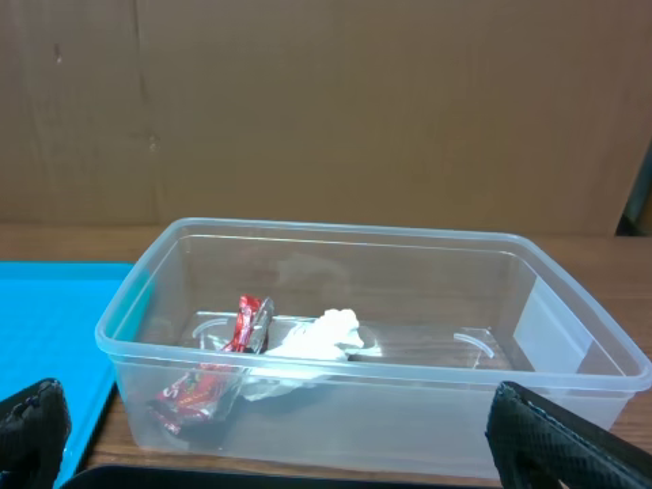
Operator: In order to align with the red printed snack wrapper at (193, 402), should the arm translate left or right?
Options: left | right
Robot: left
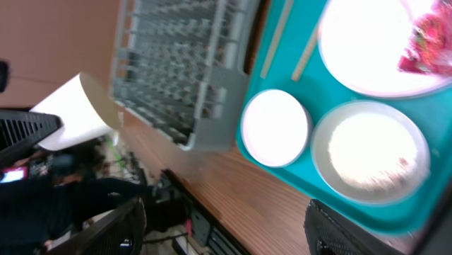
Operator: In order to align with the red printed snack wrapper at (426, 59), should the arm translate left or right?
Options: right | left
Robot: right
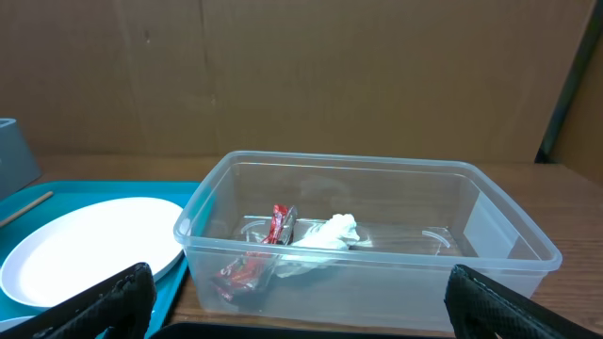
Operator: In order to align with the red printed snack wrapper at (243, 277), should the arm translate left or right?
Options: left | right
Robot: left
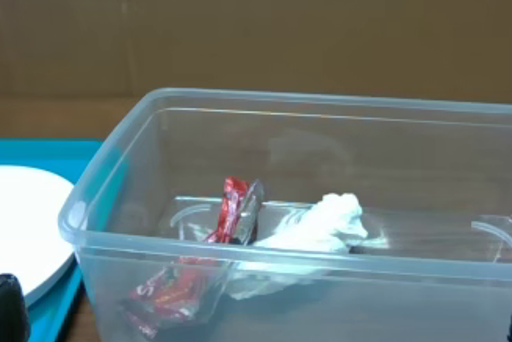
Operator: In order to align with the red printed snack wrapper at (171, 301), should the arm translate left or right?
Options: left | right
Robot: left
